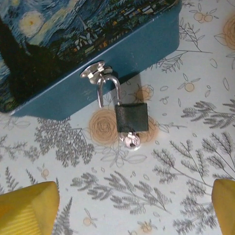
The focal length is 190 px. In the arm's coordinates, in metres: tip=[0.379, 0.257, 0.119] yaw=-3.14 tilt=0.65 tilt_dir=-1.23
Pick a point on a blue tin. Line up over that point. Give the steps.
Blue tin: at (49, 44)
Where the gripper would land: (159, 168)
Gap right in the picture ≈ -0.076 m
Gap up in the picture ≈ 0.103 m
Picture right, in the arm's axes = (cos(yaw), sin(yaw)) = (cos(-3.14), sin(-3.14)) = (-1.000, -0.002)
Picture up, in the arm's axes = (-sin(yaw), cos(yaw)) = (0.002, -1.000)
Move = gap right × picture right + gap up × picture up = -0.076 × (-1.000, -0.002) + 0.103 × (0.002, -1.000) = (0.076, -0.103) m
Goal = tip + move = (0.379, 0.257) + (0.076, -0.103) = (0.455, 0.154) m
Length of the move = √(0.076² + (-0.103)²) = 0.128 m
Already lined up (within 0.02 m)? 0.128 ≥ 0.02, so no
